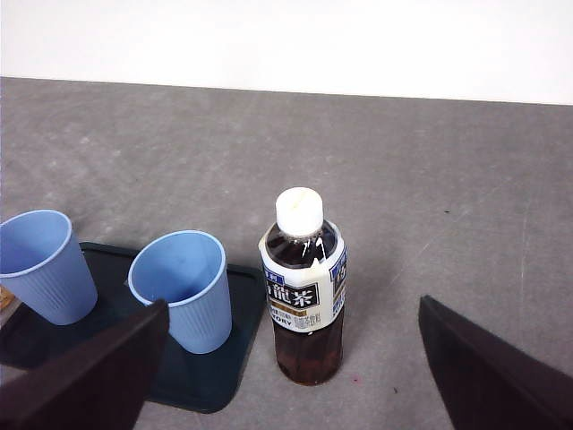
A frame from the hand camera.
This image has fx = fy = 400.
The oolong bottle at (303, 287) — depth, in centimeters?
27.0 centimeters, roughly.
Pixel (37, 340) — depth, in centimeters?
41.6 centimeters, roughly.
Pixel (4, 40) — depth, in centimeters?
79.1 centimeters, roughly.
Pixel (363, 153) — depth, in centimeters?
61.7 centimeters, roughly.
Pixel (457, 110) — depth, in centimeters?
68.6 centimeters, roughly.
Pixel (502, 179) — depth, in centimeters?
56.1 centimeters, roughly.
